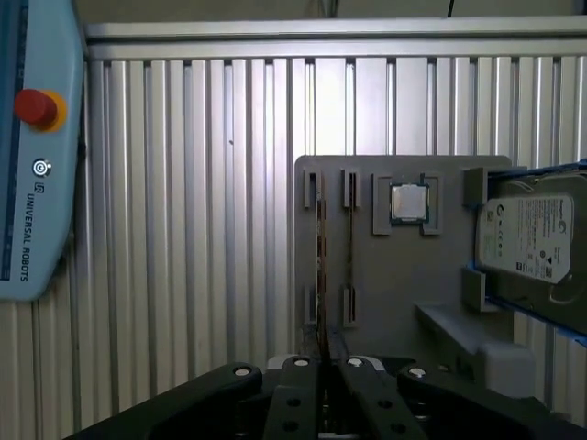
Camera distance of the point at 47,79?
Approximately 31.3 cm.
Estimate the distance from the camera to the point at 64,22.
Looks like 31.2 cm.
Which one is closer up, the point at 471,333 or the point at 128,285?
It's the point at 471,333.
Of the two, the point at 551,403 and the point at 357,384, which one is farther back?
The more distant is the point at 551,403.
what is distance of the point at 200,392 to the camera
Depth: 9.2 cm.
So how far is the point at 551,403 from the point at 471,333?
Just about 18.5 cm.
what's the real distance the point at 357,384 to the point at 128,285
I get 32.0 cm.
